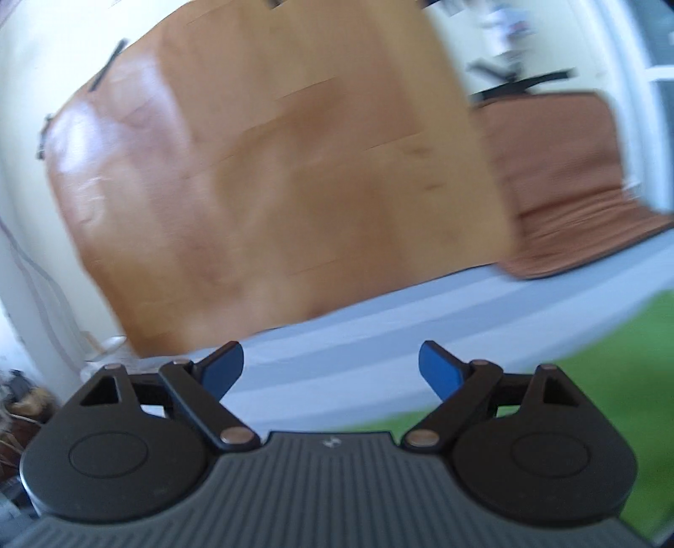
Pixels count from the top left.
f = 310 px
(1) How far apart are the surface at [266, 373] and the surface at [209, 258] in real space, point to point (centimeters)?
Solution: Best guess: 19.7 cm.
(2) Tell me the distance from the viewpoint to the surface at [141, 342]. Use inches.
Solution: It's about 21.1 in away.
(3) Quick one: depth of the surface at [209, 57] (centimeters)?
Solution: Depth: 34.6 cm.
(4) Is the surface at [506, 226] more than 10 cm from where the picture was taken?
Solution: Yes.
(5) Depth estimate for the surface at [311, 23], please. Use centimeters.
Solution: The depth is 32.4 cm.
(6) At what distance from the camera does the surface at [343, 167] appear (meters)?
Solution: The surface at [343, 167] sits about 0.391 m away.
